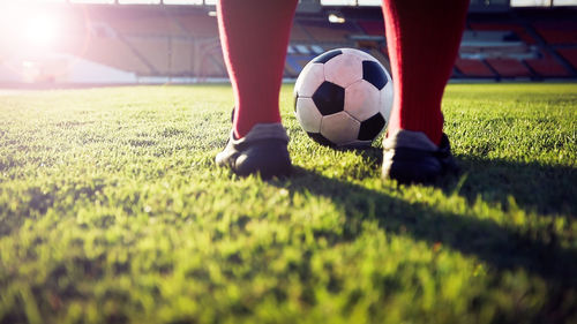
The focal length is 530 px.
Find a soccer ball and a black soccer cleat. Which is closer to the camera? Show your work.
Soccer ball: pixel (343, 98), depth ~ 113.3 cm
Black soccer cleat: pixel (416, 158), depth ~ 83.3 cm
Depths: 83.3 < 113.3
Closer: black soccer cleat
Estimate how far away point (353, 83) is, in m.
1.140
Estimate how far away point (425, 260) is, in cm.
60.4
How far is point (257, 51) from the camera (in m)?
0.870
